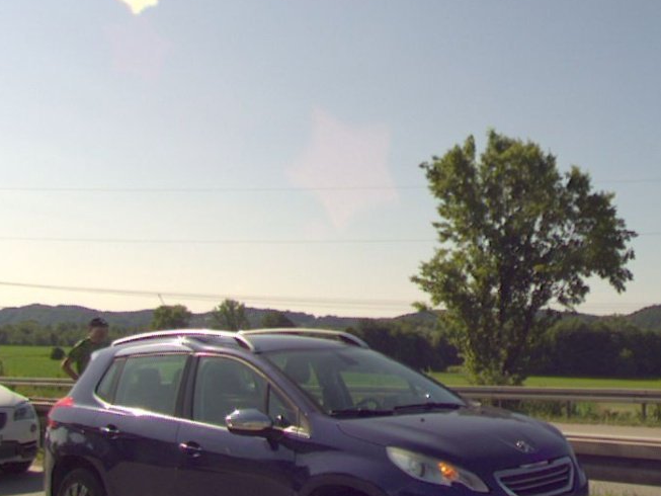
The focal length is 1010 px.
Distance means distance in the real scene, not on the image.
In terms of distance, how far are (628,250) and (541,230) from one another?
3022mm

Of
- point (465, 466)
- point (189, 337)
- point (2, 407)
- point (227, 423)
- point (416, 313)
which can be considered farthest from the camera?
point (416, 313)

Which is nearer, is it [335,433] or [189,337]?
[335,433]

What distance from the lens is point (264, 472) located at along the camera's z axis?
18.9ft

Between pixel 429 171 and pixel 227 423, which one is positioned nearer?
pixel 227 423

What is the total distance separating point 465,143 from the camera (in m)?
31.1

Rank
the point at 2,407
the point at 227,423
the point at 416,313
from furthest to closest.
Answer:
1. the point at 416,313
2. the point at 2,407
3. the point at 227,423

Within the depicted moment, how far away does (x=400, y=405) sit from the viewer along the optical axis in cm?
585

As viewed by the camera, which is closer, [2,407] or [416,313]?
[2,407]

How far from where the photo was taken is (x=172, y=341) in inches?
271

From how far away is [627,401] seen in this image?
71.4ft

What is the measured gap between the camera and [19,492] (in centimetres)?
1051

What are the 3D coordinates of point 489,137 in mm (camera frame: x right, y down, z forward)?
(5010, -3378, 31561)

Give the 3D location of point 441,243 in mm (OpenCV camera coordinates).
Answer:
(3554, -131, 31760)

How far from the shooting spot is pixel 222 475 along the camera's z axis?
6.01 m

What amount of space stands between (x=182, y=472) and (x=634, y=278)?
81.3 feet

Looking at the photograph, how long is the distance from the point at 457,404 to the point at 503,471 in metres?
1.05

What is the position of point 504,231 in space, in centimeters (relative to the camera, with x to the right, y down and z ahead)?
(596, -57, 3400)

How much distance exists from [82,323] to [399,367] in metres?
5.93

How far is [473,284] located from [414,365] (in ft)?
82.9

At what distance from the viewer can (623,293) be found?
30.4 meters

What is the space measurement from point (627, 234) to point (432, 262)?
5804mm

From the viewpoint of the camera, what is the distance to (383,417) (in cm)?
555
